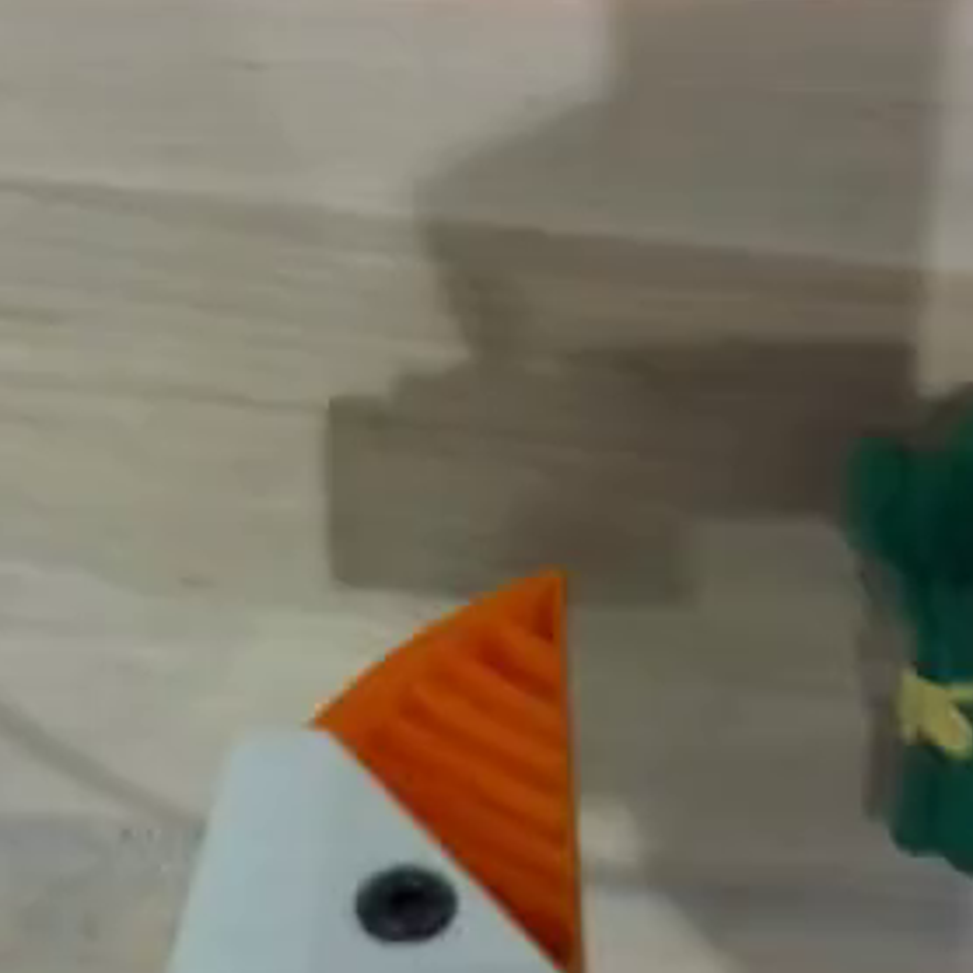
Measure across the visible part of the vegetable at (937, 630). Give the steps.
Physical size ≈ 9.4 cm
Edges: (935, 401), (940, 859)
Apparent size = √((940 − 935)² + (859 − 401)²) = 458 px
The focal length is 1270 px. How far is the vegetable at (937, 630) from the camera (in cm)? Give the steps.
Depth = focal length × physical size ÷ apparent size = 1270 × 9.4 ÷ 458 = 26.1 cm
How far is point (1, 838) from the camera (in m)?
0.276
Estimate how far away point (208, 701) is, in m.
0.266
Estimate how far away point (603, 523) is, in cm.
25.6
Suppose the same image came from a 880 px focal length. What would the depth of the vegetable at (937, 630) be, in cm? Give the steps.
Depth = focal length × physical size ÷ apparent size = 880 × 9.4 ÷ 458 = 18.1 cm
